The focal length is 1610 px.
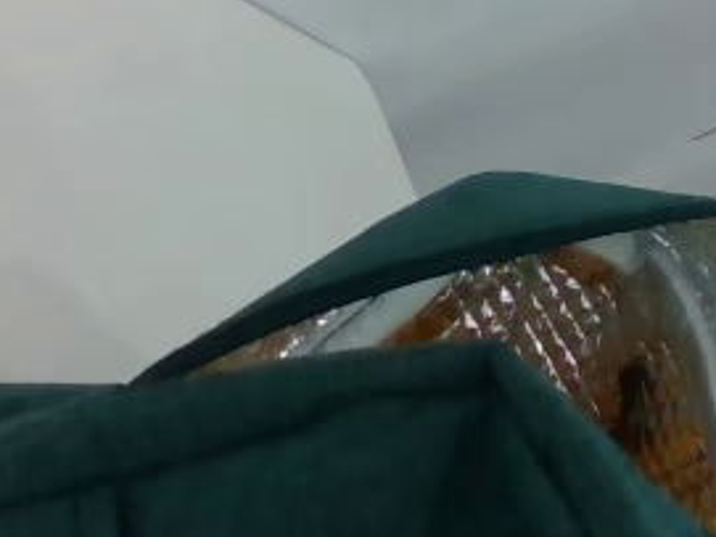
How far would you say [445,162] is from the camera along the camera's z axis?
108.2 centimetres

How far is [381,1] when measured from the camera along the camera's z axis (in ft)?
2.59

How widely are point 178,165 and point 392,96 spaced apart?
0.35 m

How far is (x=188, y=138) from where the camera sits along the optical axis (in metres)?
0.62

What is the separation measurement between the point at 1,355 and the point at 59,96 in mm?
125

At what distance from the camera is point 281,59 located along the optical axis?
0.76 metres

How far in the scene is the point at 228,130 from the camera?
0.66m

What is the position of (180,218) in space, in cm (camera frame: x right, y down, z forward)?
(-6.4, -1.8, 58.1)

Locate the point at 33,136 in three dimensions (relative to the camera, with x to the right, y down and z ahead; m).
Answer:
(-0.100, -0.041, 0.502)

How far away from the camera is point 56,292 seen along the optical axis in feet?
1.56

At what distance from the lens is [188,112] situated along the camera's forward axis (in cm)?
62.6

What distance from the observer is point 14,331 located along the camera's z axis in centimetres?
44.5

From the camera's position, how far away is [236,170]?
649mm

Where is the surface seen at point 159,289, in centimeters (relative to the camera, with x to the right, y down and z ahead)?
(-6.6, 0.7, 54.0)
